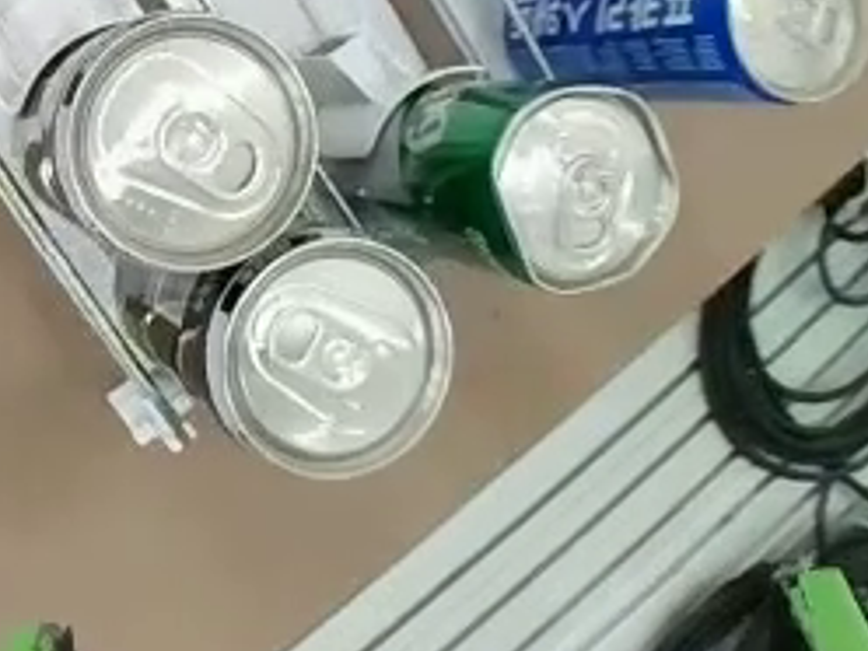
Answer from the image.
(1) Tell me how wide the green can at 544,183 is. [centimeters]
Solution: 4.4 centimeters.
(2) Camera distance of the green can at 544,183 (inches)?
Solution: 11.7 inches.
